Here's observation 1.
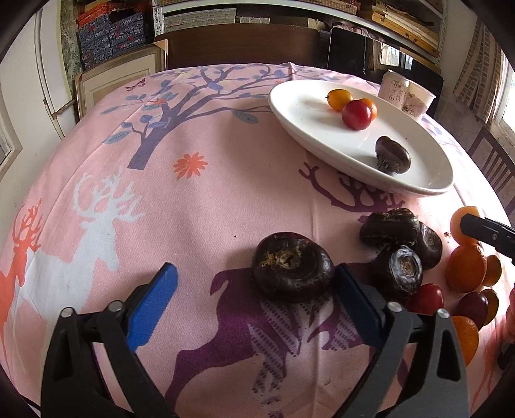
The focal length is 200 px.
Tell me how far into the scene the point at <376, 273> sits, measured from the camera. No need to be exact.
104 millimeters
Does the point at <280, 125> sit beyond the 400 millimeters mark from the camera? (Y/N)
N
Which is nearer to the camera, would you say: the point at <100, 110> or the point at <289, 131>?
the point at <289, 131>
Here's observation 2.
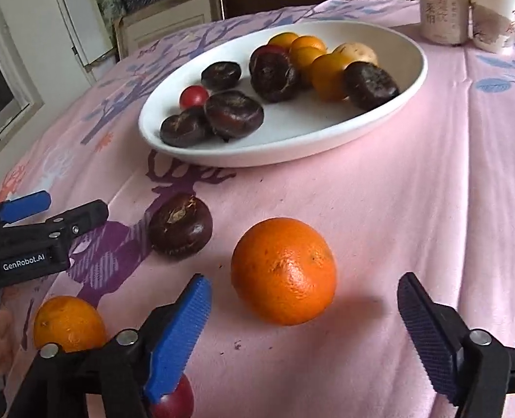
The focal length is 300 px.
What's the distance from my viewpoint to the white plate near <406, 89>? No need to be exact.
167 millimeters
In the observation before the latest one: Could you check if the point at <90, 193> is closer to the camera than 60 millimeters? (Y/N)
N
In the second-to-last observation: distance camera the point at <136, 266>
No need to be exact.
113 millimeters
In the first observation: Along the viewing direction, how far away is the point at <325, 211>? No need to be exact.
146 millimeters
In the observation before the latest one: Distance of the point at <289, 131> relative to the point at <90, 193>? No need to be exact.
201 millimeters
